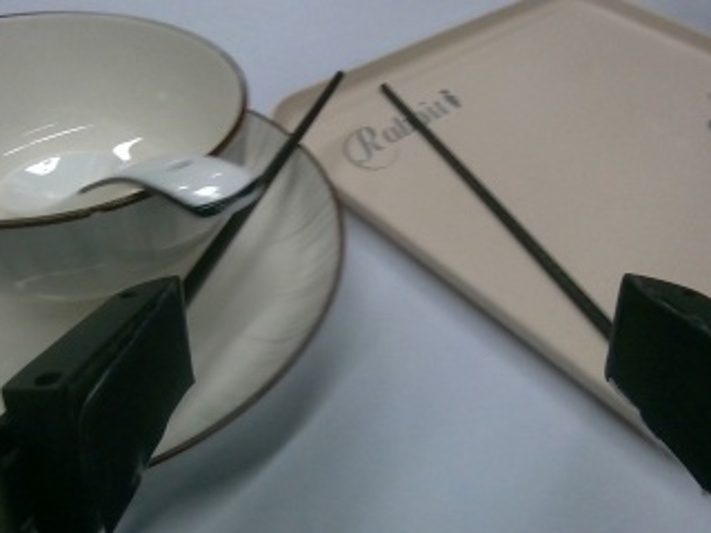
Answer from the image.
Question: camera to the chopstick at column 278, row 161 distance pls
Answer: 8.1 inches.

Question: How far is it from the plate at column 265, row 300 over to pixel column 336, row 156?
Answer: 4.1 inches.

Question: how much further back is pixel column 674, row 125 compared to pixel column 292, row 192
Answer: 4.5 inches.

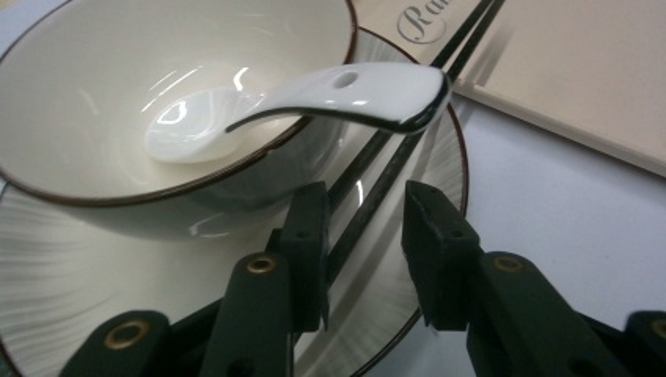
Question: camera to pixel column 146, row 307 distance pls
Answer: 5.3 inches.

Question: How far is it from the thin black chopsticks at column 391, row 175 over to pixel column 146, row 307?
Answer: 4.5 inches.

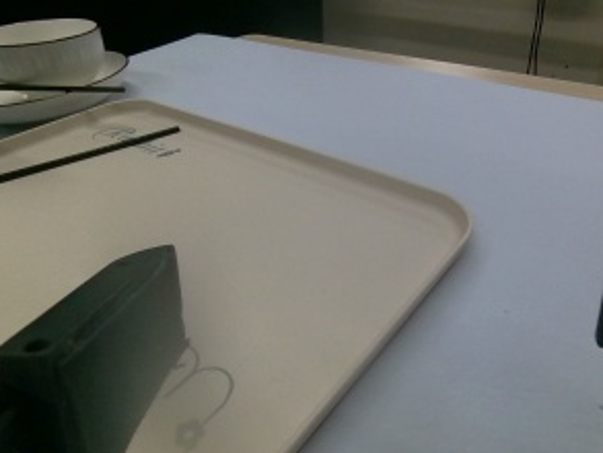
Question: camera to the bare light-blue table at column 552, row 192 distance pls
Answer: 10.7 inches.

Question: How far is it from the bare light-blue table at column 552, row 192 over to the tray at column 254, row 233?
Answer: 7.5 inches.

